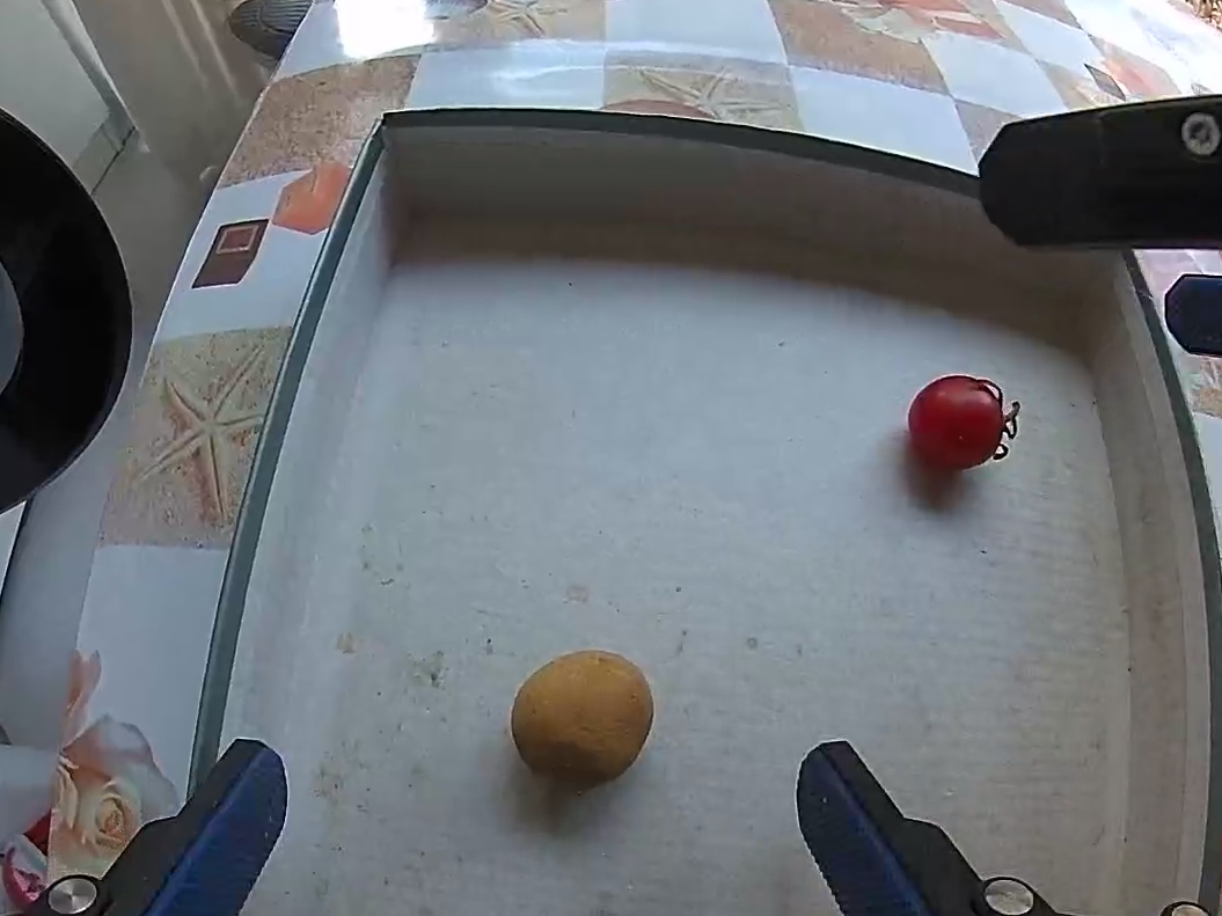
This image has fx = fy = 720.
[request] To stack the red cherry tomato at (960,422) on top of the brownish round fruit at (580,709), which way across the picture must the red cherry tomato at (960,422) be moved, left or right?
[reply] left
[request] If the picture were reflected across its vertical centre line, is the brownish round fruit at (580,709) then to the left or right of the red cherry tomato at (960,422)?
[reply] right
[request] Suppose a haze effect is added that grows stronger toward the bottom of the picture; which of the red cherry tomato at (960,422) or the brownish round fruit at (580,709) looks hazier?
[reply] the brownish round fruit
